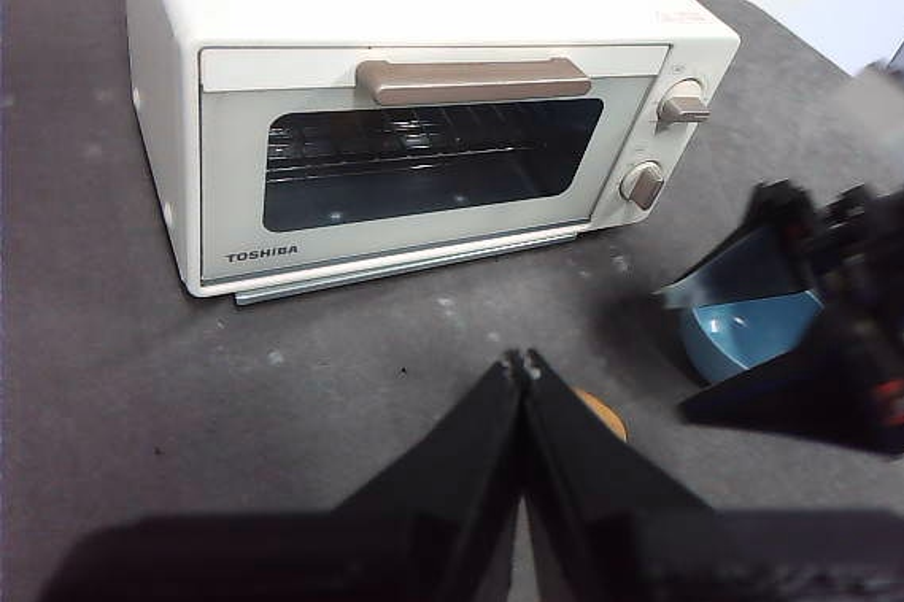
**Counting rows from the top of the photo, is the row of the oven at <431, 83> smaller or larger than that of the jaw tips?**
The row number is smaller for the oven at <431, 83>.

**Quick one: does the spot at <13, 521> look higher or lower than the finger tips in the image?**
In the image, the spot at <13, 521> appears lower than the finger tips.

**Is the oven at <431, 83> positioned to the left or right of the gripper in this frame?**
Left, that's it.

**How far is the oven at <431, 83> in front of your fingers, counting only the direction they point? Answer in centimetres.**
Roughly 26.8 centimetres.

